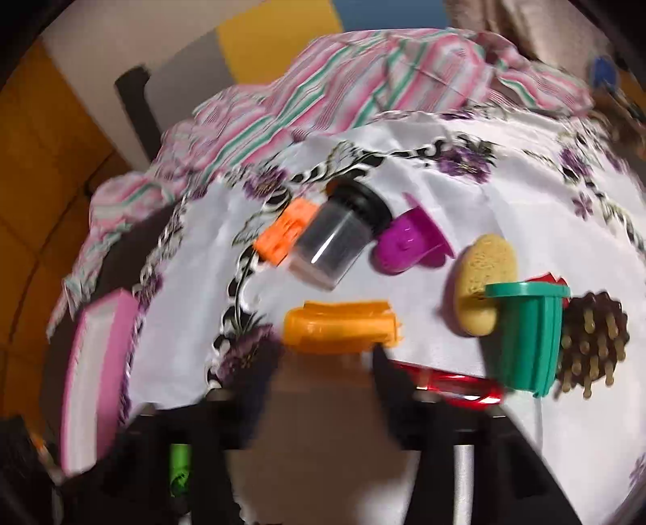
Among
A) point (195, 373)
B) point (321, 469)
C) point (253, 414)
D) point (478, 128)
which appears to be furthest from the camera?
point (478, 128)

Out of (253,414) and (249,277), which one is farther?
(249,277)

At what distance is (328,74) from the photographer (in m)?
0.414

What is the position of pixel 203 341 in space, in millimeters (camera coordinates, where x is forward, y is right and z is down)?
(192, -101, 50)

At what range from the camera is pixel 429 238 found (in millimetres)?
146

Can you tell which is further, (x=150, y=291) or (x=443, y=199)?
(x=150, y=291)

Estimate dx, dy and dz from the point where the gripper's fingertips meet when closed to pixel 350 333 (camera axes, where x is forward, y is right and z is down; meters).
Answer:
(0.001, 0.014, -0.010)

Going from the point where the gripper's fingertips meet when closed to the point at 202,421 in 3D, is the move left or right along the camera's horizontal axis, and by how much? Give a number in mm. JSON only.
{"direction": "left", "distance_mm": 40}

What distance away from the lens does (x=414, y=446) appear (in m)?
0.065

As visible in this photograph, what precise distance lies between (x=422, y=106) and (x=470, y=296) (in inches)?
16.00

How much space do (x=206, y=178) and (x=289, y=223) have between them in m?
0.404

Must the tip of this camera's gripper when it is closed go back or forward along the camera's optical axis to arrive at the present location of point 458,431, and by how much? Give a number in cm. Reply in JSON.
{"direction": "back", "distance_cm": 7.0}

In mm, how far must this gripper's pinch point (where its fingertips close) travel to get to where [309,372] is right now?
32

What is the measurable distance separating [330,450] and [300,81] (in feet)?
2.124

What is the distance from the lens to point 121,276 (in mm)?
326

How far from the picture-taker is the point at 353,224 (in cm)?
15.7

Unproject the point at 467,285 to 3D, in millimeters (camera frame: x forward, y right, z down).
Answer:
(131, 88, 2)

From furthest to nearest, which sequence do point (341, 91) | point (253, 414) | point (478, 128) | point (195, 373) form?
point (341, 91), point (478, 128), point (195, 373), point (253, 414)

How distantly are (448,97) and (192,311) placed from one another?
19.84 inches

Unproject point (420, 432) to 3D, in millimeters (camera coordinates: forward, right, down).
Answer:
(65, 32, 48)

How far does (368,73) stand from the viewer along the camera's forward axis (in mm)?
360

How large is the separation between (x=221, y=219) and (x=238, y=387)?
0.237 metres

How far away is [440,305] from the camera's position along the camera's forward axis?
15.2 centimetres

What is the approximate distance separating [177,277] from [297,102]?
0.455 metres

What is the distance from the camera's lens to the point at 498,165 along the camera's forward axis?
18.8cm

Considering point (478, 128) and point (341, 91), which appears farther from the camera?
point (341, 91)

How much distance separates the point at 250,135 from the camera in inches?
17.81
